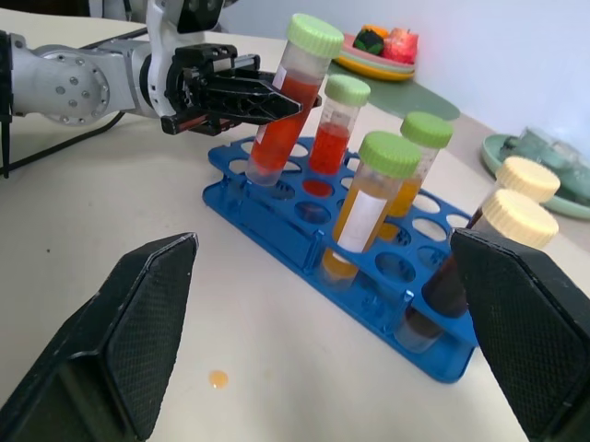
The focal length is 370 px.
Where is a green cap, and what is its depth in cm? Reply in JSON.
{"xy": [388, 152], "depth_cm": 19.7}
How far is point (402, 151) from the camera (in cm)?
20.1
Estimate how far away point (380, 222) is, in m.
0.226
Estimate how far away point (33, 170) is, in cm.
29.5
